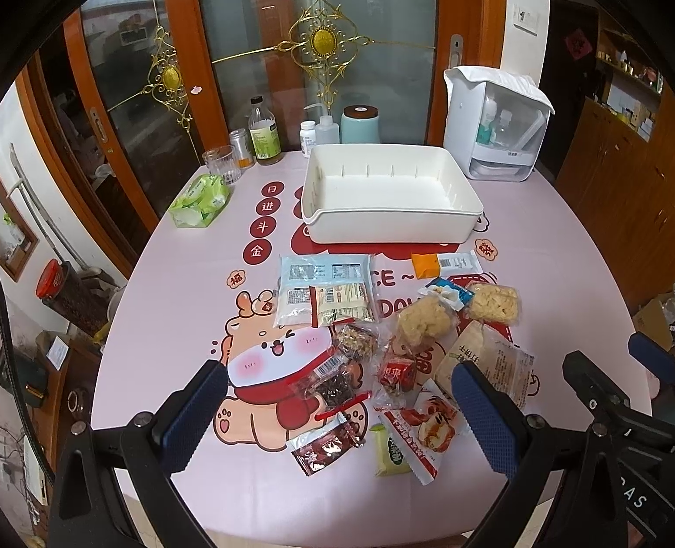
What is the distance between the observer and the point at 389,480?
0.245 meters

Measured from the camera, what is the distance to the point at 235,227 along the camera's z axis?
52.3cm

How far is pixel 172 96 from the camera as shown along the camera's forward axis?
56.2cm

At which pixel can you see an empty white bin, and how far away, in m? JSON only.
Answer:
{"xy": [389, 197], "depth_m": 0.558}

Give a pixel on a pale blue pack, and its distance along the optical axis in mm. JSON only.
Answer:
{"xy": [323, 275], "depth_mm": 402}

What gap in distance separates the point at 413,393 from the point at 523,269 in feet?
1.094

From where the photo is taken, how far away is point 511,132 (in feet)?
1.622

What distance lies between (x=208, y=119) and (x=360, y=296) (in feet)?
2.216

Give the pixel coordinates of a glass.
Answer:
[221,164]

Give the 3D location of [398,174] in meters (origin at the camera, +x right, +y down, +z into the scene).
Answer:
(0.145, -0.239, 0.601)

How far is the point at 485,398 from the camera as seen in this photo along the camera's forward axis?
0.250 ft

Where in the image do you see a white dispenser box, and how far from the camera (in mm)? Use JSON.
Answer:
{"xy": [495, 123], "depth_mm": 496}

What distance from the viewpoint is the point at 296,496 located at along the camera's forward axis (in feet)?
0.775

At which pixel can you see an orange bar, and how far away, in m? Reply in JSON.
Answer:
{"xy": [443, 264], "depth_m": 0.416}

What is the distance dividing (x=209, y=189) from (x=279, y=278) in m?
0.311

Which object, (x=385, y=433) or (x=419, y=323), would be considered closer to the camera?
(x=385, y=433)

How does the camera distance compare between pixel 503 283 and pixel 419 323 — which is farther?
pixel 503 283

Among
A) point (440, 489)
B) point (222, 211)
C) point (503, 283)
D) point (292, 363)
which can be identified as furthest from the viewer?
point (222, 211)

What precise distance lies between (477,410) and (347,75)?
0.764 m

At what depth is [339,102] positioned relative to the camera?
0.639 m

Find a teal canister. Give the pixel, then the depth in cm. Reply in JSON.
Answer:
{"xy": [360, 125], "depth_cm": 58.2}

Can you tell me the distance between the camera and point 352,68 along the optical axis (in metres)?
0.554

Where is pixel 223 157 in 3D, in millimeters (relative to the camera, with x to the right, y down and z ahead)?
(-286, -298, 588)
